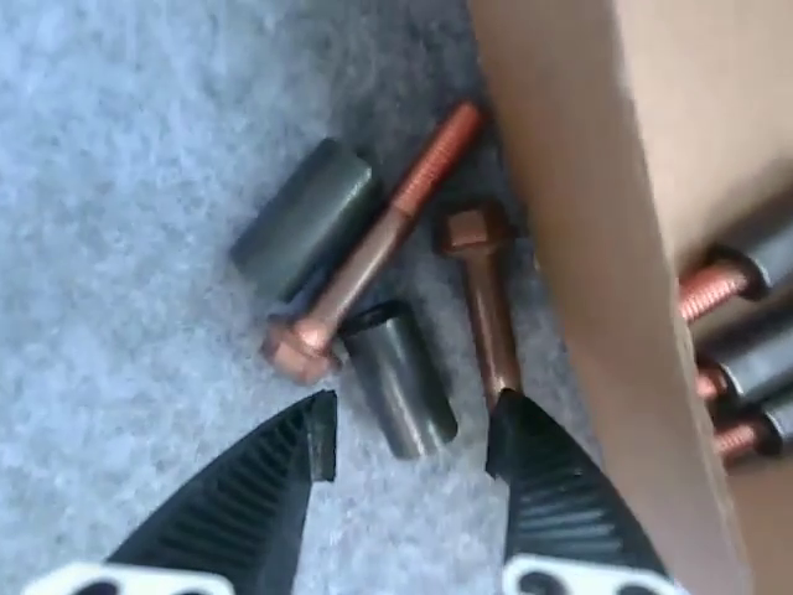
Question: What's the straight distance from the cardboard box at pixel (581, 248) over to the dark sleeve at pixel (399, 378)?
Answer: Around 1.9 inches.

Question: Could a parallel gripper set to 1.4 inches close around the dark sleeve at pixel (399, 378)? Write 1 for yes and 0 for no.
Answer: 1

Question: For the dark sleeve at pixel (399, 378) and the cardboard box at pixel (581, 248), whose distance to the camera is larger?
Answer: The dark sleeve.

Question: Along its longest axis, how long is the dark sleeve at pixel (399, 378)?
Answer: Around 1.4 inches.

